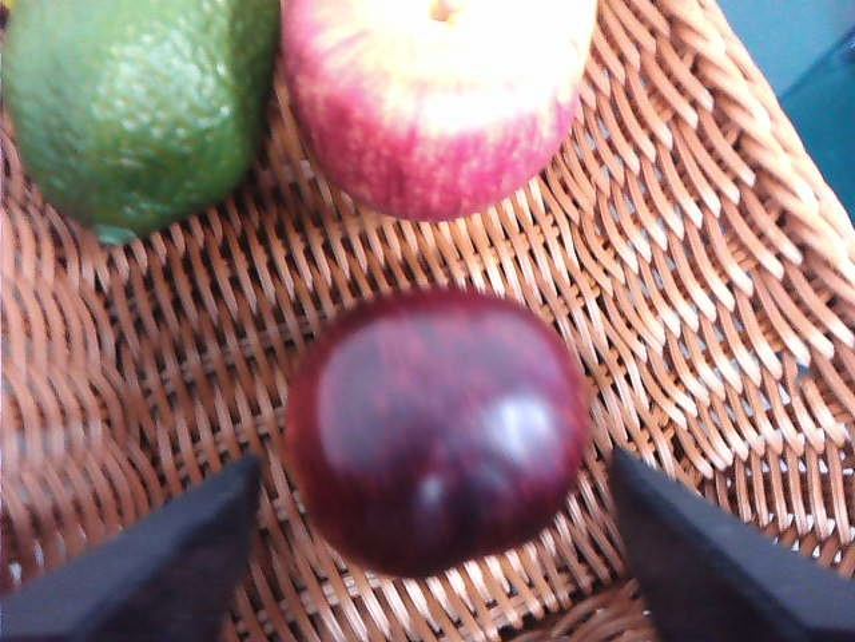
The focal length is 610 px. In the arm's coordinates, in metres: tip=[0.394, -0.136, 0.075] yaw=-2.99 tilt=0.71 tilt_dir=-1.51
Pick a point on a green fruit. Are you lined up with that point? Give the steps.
Green fruit: pixel (135, 109)
Where the gripper would land, going straight down: (442, 467)
Gap right in the picture ≈ -0.065 m
Gap up in the picture ≈ 0.071 m
Picture right, in the arm's axes = (cos(yaw), sin(yaw)) = (cos(-2.99), sin(-2.99)) = (-0.989, -0.151)
Picture up, in the arm's axes = (-sin(yaw), cos(yaw)) = (0.151, -0.989)
Move = gap right * picture right + gap up * picture up = -0.065 * (-0.989, -0.151) + 0.071 * (0.151, -0.989) = (0.075, -0.060) m
Target = tip + move = (0.394, -0.136) + (0.075, -0.060) = (0.469, -0.196) m
Distance to move = sqrt(0.075^2 + (-0.060)^2) = 0.096 m
Lined up (within 0.02 m)? 0.096 >= 0.02, so no
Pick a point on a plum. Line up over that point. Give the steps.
Plum: pixel (434, 428)
Where the gripper would land, going straight down: (442, 467)
Gap right in the picture ≈ -0.003 m
Gap up in the picture ≈ 0.005 m
Picture right, in the arm's axes = (cos(yaw), sin(yaw)) = (cos(-2.99), sin(-2.99)) = (-0.989, -0.151)
Picture up, in the arm's axes = (-sin(yaw), cos(yaw)) = (0.151, -0.989)
Move = gap right * picture right + gap up * picture up = -0.003 * (-0.989, -0.151) + 0.005 * (0.151, -0.989) = (0.004, -0.004) m
Target = tip + move = (0.394, -0.136) + (0.004, -0.004) = (0.398, -0.140) m
Distance to move = sqrt(0.004^2 + (-0.004)^2) = 0.006 m
Lined up to begin with (within 0.02 m)? 0.006 < 0.02, so yes
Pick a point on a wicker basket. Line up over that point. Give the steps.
Wicker basket: pixel (695, 268)
Where the gripper would land, going straight down: (442, 467)
Gap right in the picture ≈ 0.067 m
Gap up in the picture ≈ 0.052 m
Picture right, in the arm's axes = (cos(yaw), sin(yaw)) = (cos(-2.99), sin(-2.99)) = (-0.989, -0.151)
Picture up, in the arm's axes = (-sin(yaw), cos(yaw)) = (0.151, -0.989)
Move = gap right * picture right + gap up * picture up = 0.067 * (-0.989, -0.151) + 0.052 * (0.151, -0.989) = (-0.058, -0.062) m
Target = tip + move = (0.394, -0.136) + (-0.058, -0.062) = (0.336, -0.198) m
Distance to move = sqrt((-0.058)^2 + (-0.062)^2) = 0.085 m
Lined up to begin with (within 0.02 m)? 0.085 >= 0.02, so no
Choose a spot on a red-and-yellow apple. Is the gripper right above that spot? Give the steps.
Red-and-yellow apple: pixel (428, 109)
Where the gripper would land, going straight down: (442, 467)
Gap right in the picture ≈ -0.005 m
Gap up in the picture ≈ 0.066 m
Picture right, in the arm's axes = (cos(yaw), sin(yaw)) = (cos(-2.99), sin(-2.99)) = (-0.989, -0.151)
Picture up, in the arm's axes = (-sin(yaw), cos(yaw)) = (0.151, -0.989)
Move = gap right * picture right + gap up * picture up = -0.005 * (-0.989, -0.151) + 0.066 * (0.151, -0.989) = (0.015, -0.065) m
Target = tip + move = (0.394, -0.136) + (0.015, -0.065) = (0.409, -0.201) m
Distance to move = sqrt(0.015^2 + (-0.065)^2) = 0.067 m
Lined up (within 0.02 m)? 0.067 >= 0.02, so no
